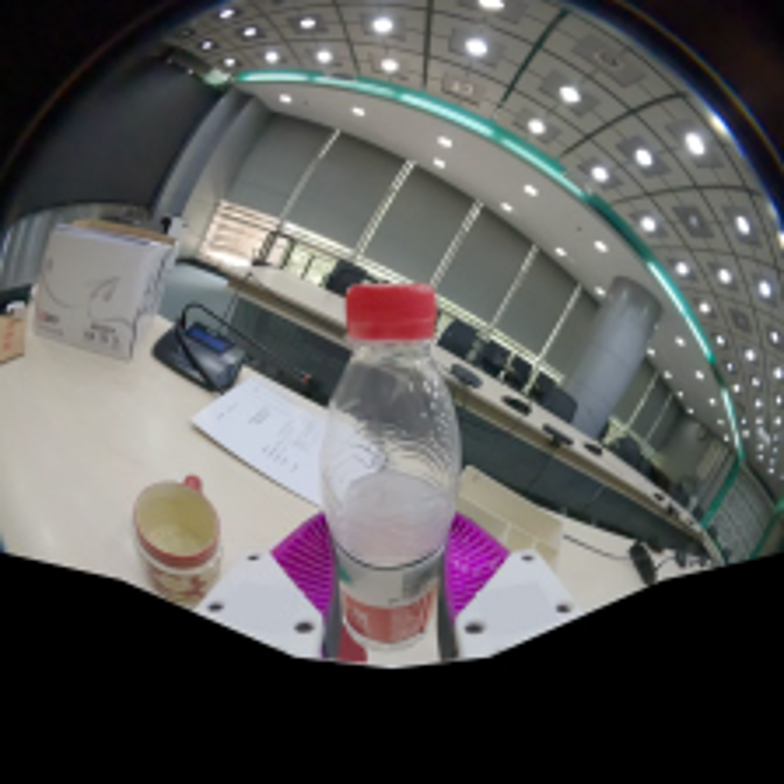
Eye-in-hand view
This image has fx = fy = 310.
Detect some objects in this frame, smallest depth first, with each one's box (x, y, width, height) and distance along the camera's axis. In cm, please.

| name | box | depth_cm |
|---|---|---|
| red and beige mug | [133, 476, 87, 130] | 17.7 |
| white paper sheet | [192, 378, 134, 126] | 48.3 |
| black office chair | [539, 385, 39, 39] | 303.7 |
| black office chair | [609, 438, 35, 31] | 304.8 |
| black office chair | [326, 262, 48, 36] | 409.7 |
| black office chair | [438, 318, 42, 42] | 460.6 |
| black office chair | [480, 343, 31, 35] | 502.1 |
| black office chair | [504, 357, 28, 35] | 525.5 |
| black office chair | [532, 371, 24, 31] | 530.5 |

